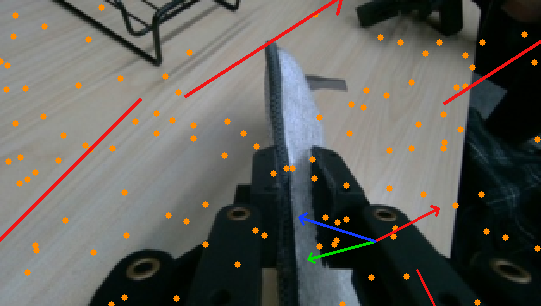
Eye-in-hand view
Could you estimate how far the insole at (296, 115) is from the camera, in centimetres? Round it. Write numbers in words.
twelve centimetres

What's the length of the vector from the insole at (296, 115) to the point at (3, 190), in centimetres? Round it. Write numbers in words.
fifteen centimetres

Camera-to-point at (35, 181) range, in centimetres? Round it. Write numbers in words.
fifteen centimetres

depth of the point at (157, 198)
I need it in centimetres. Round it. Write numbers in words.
sixteen centimetres

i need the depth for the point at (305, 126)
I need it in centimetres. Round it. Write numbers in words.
thirteen centimetres

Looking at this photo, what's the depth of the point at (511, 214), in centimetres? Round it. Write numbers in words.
twenty-seven centimetres

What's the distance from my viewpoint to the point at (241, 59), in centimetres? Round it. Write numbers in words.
twenty-four centimetres

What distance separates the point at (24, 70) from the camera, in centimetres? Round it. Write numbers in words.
eighteen centimetres

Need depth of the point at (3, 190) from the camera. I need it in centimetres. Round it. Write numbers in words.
fourteen centimetres

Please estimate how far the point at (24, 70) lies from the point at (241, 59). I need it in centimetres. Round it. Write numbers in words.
fifteen centimetres

